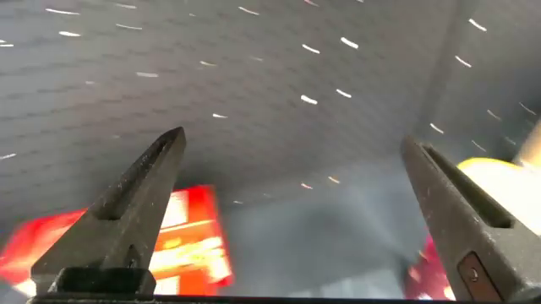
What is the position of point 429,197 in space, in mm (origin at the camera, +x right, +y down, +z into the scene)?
(60, 16, 106)

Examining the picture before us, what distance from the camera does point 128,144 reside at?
0.358 m

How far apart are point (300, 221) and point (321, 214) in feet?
0.132

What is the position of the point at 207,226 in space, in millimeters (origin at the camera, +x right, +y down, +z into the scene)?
(-73, 81, 309)

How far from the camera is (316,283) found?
15.23 inches

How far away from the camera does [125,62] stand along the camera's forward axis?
0.982ft

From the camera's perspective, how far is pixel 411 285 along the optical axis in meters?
0.380

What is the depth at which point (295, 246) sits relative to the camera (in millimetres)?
430

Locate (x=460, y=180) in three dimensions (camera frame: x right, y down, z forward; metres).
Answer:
(0.066, 0.009, 0.097)

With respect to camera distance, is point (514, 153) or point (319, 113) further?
point (514, 153)

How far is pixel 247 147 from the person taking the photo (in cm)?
40.2

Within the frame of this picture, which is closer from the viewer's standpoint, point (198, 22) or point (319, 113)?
point (198, 22)

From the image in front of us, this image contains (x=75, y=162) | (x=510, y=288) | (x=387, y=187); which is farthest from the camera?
(x=387, y=187)

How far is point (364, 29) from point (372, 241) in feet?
1.007

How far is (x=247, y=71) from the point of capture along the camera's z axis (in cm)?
33.3

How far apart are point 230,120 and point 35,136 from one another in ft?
0.763

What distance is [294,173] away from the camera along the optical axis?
18.25 inches

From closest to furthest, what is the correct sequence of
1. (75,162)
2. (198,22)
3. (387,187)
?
(198,22)
(75,162)
(387,187)

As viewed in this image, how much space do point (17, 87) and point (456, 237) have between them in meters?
0.404

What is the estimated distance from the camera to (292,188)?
1.570 feet

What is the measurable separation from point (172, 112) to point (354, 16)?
0.813ft

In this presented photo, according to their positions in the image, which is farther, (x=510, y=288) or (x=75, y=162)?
(x=75, y=162)

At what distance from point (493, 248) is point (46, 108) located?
1.322ft
